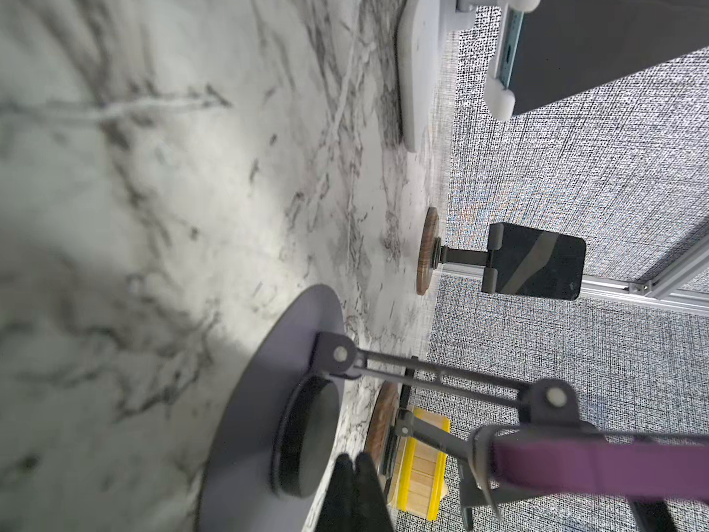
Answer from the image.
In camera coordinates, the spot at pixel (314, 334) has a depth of 10.2 centimeters.
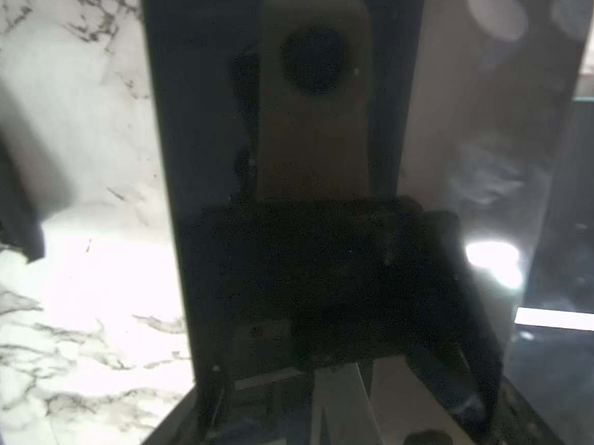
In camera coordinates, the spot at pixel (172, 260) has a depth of 13.5 centimeters.
